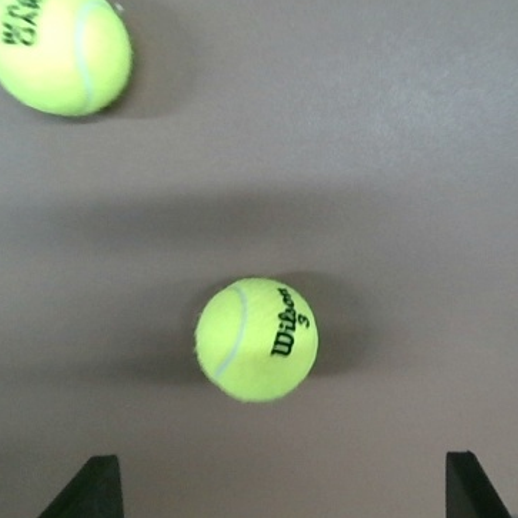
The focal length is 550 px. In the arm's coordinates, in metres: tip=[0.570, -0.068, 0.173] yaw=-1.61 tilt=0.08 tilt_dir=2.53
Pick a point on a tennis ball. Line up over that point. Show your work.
Tennis ball: at (54, 43)
Going straight down, the gripper lands at: (307, 329)
Error right in the image ≈ -0.116 m
Error up in the image ≈ 0.146 m
Image right, in the arm's axes = (cos(yaw), sin(yaw)) = (cos(-1.61), sin(-1.61)) = (-0.039, -0.999)
Image up, in the arm's axes = (-sin(yaw), cos(yaw)) = (0.999, -0.039)
Move = error right × image right + error up × image up = -0.116 × (-0.039, -0.999) + 0.146 × (0.999, -0.039) = (0.150, 0.110) m
New position = tip + move = (0.570, -0.068) + (0.150, 0.110) = (0.720, 0.042) m
Distance to move = √(0.150² + 0.110²) = 0.186 m
Lined up to begin with (within 0.02 m)? 0.186 ≥ 0.02, so no
